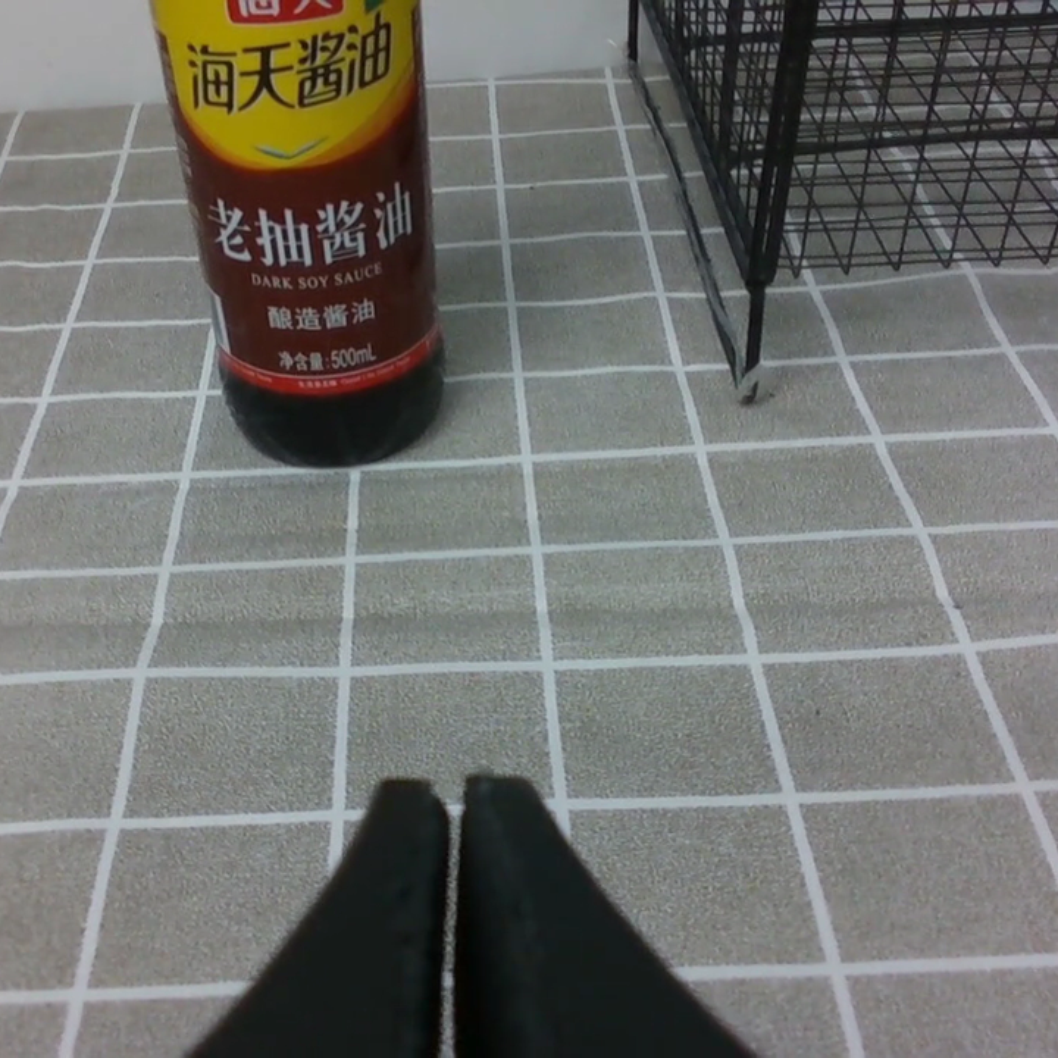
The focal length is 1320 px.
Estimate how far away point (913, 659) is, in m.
0.307
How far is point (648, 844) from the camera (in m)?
0.274
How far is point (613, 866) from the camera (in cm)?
27.0
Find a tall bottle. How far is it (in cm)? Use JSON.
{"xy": [290, 71], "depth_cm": 28.7}
